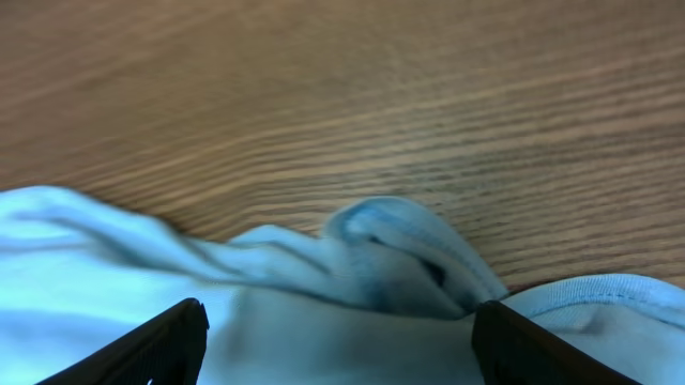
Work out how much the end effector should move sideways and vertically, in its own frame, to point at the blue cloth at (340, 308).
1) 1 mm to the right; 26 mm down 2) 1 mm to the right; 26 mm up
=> 1
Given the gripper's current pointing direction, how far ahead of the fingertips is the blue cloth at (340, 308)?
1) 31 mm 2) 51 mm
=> 1
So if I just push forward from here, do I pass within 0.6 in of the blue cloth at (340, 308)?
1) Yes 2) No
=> 2
